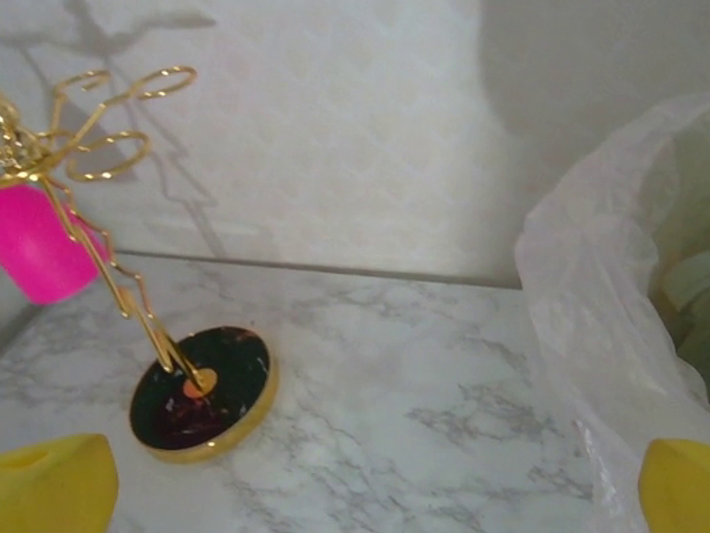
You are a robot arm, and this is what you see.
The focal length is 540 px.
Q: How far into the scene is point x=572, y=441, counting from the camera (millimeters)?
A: It's about 427 millimeters away.
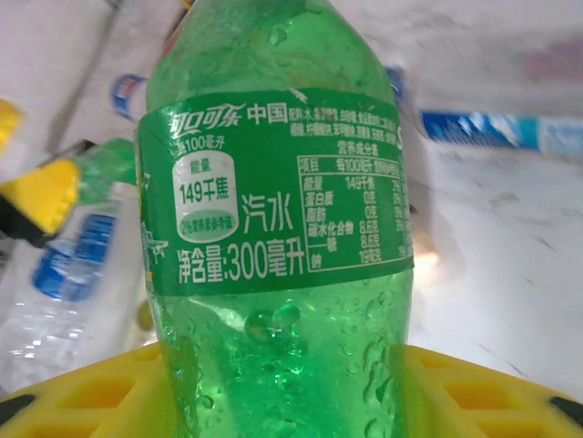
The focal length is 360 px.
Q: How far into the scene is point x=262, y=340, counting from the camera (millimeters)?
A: It's about 65 millimeters away.
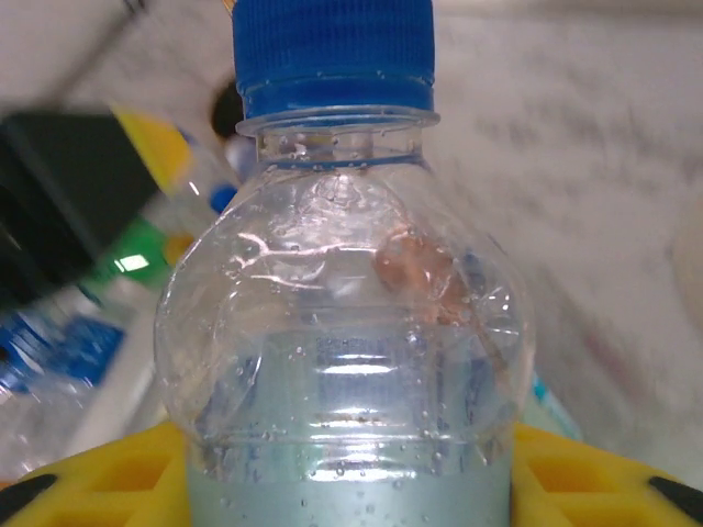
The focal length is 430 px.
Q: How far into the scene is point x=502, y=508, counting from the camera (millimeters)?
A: It's about 66 millimeters away.
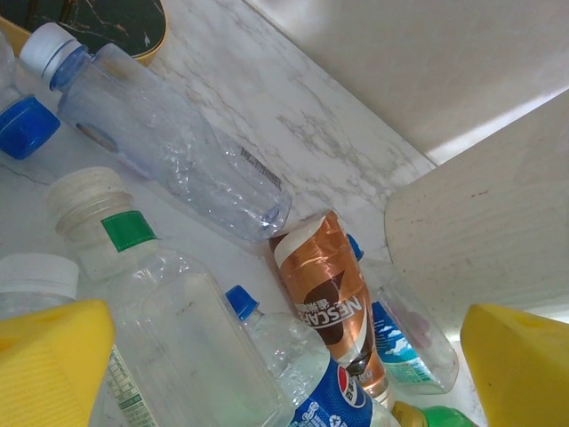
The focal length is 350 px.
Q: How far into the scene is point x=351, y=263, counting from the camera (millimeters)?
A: It's about 255 millimeters away.
